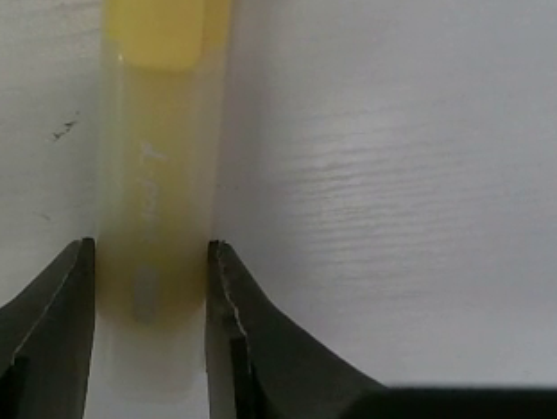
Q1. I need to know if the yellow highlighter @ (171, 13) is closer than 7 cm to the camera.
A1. No.

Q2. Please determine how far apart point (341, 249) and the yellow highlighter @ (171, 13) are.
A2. The vector from point (341, 249) to the yellow highlighter @ (171, 13) has a length of 6.4 cm.

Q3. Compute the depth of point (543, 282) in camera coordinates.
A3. Point (543, 282) is at a depth of 16.1 cm.

